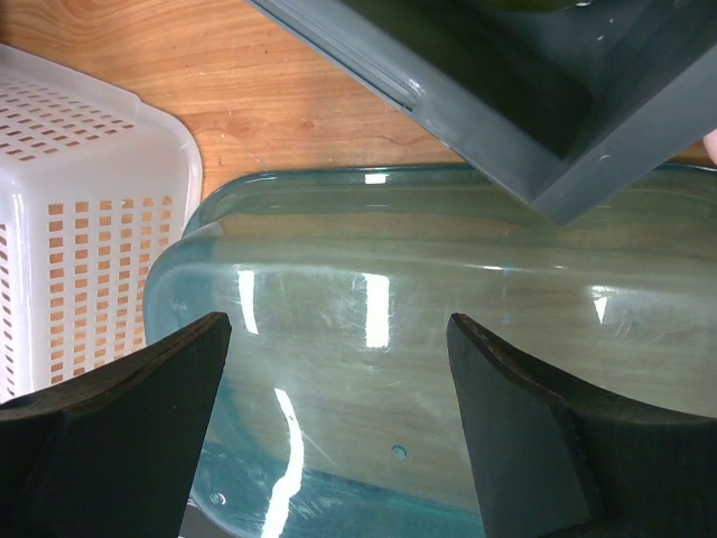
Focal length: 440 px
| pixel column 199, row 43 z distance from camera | 27.6 centimetres |
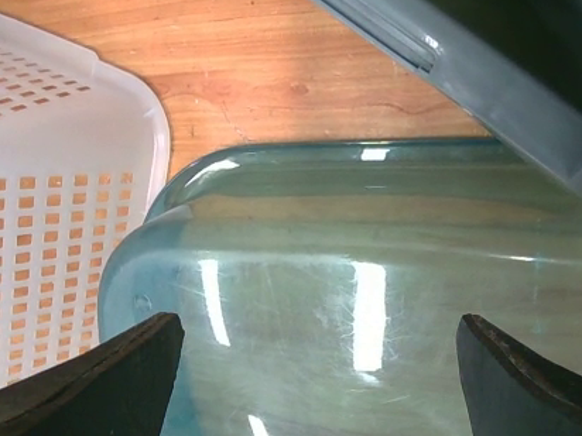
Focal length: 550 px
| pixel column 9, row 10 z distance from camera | 36.5 centimetres |
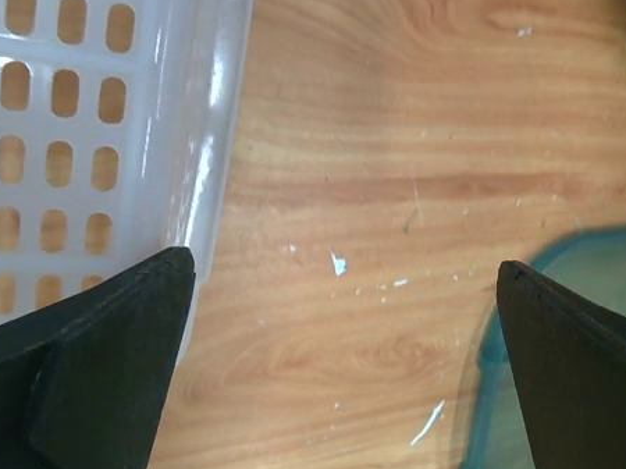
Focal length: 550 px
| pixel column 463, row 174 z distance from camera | 29.6 centimetres |
